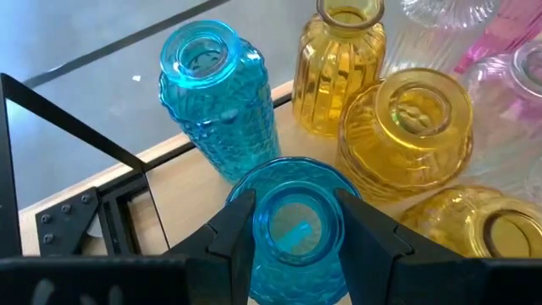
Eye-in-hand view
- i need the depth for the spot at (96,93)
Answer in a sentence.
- It's roughly 146.4 centimeters from the lens.
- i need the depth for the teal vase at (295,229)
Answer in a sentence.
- It's roughly 9.3 centimeters from the lens.
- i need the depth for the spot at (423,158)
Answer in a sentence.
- It's roughly 13.8 centimeters from the lens.
